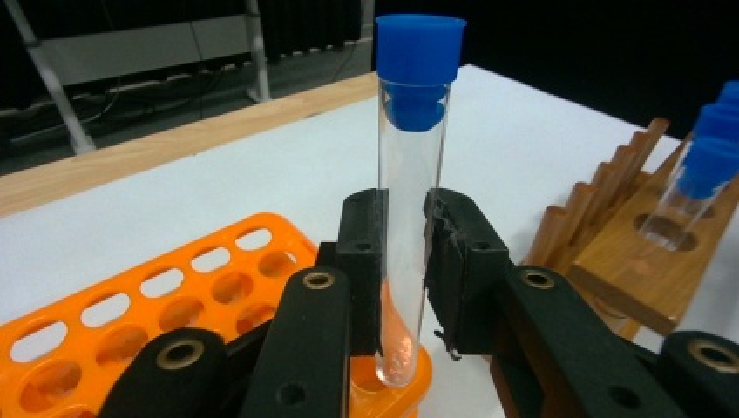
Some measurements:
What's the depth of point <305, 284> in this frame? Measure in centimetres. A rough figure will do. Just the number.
7

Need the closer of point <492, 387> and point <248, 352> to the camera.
point <248, 352>

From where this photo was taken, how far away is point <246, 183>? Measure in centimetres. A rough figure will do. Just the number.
30

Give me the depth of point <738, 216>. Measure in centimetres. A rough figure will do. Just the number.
30

